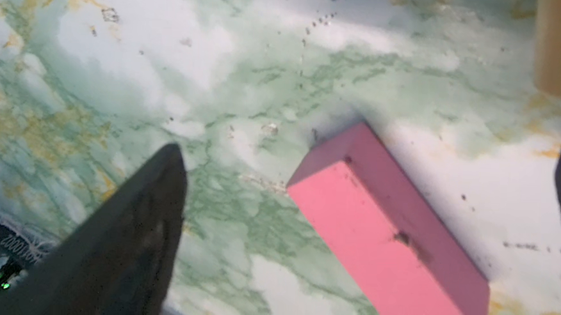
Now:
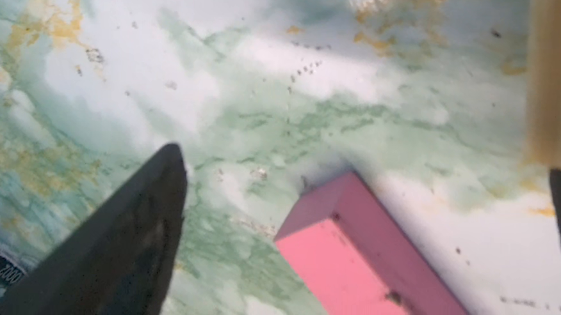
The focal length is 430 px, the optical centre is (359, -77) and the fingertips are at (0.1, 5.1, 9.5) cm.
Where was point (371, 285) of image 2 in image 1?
[380, 226]
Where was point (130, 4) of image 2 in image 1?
out of view
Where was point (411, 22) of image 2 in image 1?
out of view
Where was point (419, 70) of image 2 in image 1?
[431, 17]
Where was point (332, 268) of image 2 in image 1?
[342, 210]
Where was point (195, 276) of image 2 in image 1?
[201, 238]
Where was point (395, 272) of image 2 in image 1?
[403, 215]
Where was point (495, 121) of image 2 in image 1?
[503, 65]
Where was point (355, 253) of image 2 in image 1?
[366, 194]
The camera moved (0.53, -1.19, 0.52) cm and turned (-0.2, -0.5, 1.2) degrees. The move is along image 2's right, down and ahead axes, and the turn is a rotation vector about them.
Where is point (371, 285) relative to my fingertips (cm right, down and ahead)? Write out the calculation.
In image 1: (380, 226)
Lens distortion: small
With the camera's turn undone = (380, 226) rotated by (0.2, 0.5, -1.2) degrees = (390, 223)
Disparity in y = 223 − 285 = -62 px
Pixels from centre = 223 − (-77) = 300 px
Depth = (focal length × move down − pixels from centre × move ahead) / disparity = (430 × (-1.19) − 300 × 0.52) / (-62) = (-511.7 − 156) / (-62) = -667.7 / (-62) = 10.8 cm
Right of the camera ≈ 0.3 cm
Down from the camera ≈ 8.5 cm
From the fingertips = (right, down, depth) − fingertips = (0.3, 8.5, 10.8) − (0.1, 5.1, 9.5) = (0.2, 3.4, 1.3) cm
Between the fingers? no
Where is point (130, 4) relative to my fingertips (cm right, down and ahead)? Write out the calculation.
In image 1: out of view, so can't triangulate
Depth by eye ≈ 14.2 cm
Right of the camera ≈ -7.6 cm
Down from the camera ≈ 2.5 cm
From the fingertips = (right, down, depth) − fingertips = (-7.6, 2.5, 14.2) − (0.1, 5.1, 9.5) = (-7.7, -2.6, 4.7) cm
Between the fingers? no
